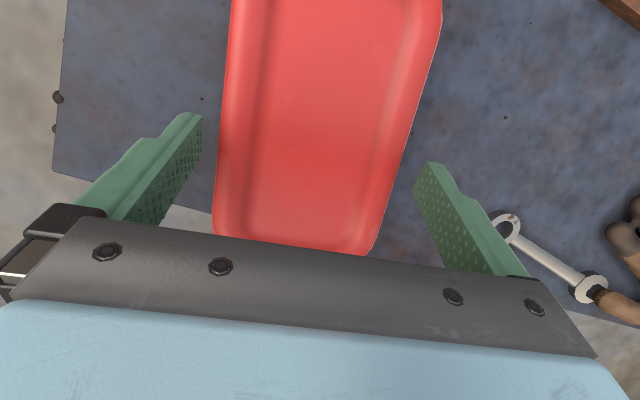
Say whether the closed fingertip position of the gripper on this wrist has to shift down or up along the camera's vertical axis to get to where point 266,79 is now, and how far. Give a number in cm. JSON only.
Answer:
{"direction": "up", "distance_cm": 3.6}

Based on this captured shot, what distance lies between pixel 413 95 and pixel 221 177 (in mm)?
107

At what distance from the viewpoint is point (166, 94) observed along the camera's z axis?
7.76 inches

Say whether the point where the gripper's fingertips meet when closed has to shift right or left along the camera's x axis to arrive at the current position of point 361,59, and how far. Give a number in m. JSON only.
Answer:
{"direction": "right", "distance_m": 0.022}

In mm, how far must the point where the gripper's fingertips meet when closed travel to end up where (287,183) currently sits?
25

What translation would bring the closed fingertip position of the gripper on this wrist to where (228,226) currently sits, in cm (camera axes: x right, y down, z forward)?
(-4.9, 3.7, 1.3)

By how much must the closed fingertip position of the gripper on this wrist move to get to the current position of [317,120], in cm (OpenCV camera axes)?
(0.0, -1.9, 0.3)

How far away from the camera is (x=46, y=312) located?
45 millimetres

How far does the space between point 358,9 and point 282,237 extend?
12.4cm

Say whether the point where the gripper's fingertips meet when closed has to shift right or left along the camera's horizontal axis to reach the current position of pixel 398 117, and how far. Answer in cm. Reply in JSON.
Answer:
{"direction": "right", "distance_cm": 4.3}

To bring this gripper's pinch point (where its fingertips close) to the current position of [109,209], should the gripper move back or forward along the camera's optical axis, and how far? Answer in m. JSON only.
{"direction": "back", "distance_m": 0.071}

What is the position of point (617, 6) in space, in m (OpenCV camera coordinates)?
(0.212, -0.138, 0.212)

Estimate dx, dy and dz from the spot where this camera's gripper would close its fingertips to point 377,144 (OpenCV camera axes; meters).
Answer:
(0.033, -0.008, 0.011)

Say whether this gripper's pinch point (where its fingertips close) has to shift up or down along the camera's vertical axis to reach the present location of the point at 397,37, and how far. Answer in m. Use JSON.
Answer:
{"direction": "up", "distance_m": 0.057}

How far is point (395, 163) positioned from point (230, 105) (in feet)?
0.298

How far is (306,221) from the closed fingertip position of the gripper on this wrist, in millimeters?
42

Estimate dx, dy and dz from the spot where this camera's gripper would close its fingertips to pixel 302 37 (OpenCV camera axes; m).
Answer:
(-0.007, -0.054, -0.013)

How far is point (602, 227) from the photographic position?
11.68 inches

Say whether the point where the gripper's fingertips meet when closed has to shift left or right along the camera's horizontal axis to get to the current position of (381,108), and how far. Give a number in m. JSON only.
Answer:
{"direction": "right", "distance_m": 0.034}

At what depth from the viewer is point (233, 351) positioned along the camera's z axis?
46mm
